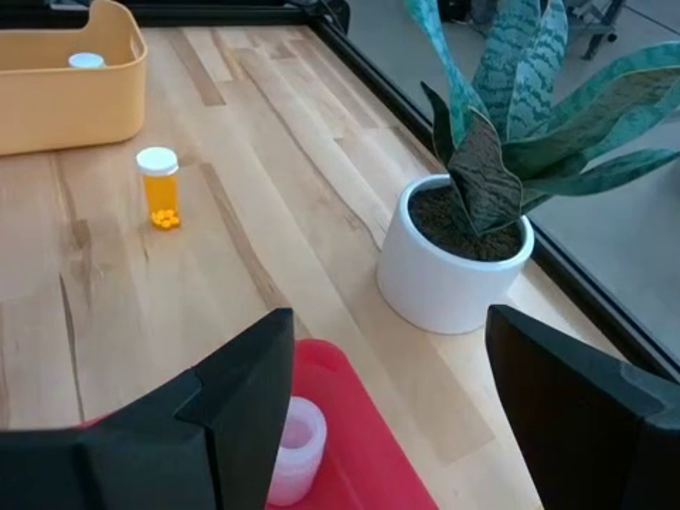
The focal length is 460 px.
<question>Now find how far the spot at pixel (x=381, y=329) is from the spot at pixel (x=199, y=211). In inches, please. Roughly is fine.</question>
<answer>7 inches</answer>
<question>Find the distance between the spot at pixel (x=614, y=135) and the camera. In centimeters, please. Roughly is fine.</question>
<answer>23 centimeters</answer>
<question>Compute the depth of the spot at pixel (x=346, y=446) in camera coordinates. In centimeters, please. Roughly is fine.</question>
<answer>22 centimeters</answer>
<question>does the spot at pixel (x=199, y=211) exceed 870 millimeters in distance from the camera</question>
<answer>no</answer>
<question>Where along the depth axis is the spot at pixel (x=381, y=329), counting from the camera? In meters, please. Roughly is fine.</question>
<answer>0.33 meters</answer>
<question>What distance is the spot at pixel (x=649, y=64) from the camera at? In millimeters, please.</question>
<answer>248 millimeters</answer>
